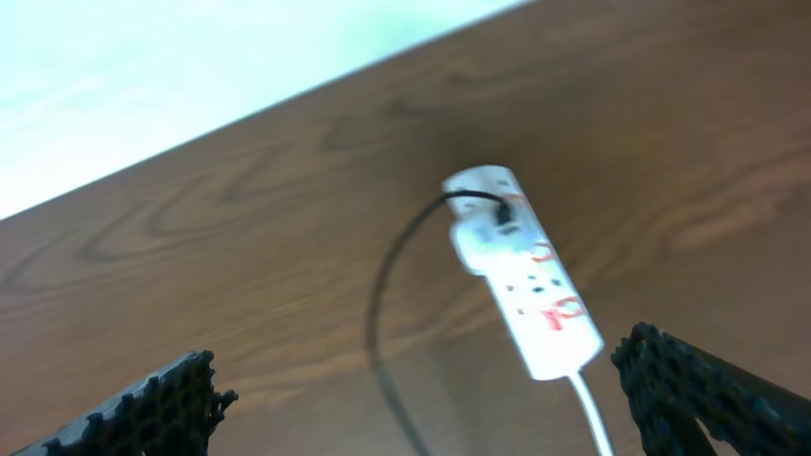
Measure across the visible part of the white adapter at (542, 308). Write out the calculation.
Physical span ~ 7.0 cm
Opposite edges: (508, 327), (575, 291)
Span in the image = sqrt((575 - 508)**2 + (327 - 291)**2) = 76 px
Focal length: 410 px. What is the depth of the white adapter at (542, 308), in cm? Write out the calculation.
Distance from the camera = focal length * physical span / span in the image = 410 * 7.0 / 76 = 37.8 cm
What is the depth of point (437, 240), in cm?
42.8
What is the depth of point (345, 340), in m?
0.407
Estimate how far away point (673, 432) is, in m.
0.080
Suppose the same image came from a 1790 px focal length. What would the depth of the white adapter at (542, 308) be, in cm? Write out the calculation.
Distance from the camera = focal length * physical span / span in the image = 1790 * 7.0 / 76 = 164.9 cm
